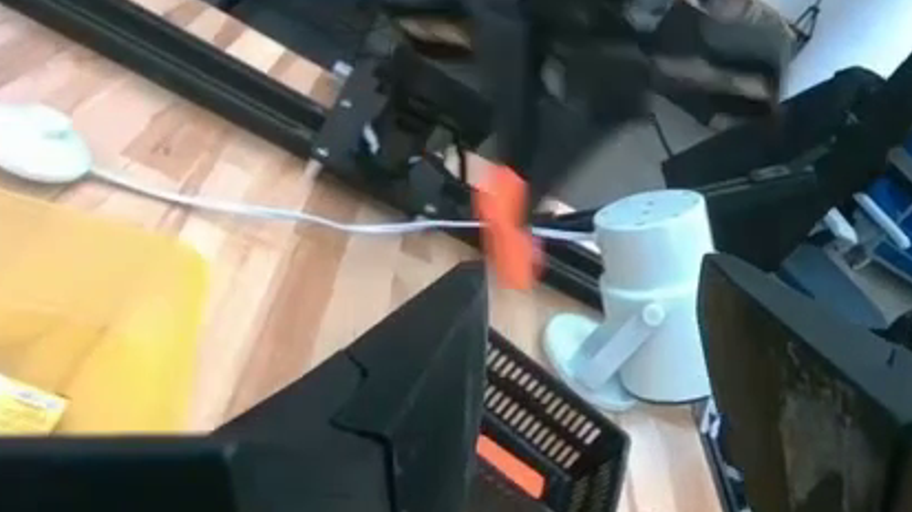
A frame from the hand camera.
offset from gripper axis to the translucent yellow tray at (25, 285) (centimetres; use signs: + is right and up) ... (-28, -13)
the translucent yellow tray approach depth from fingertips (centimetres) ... 24
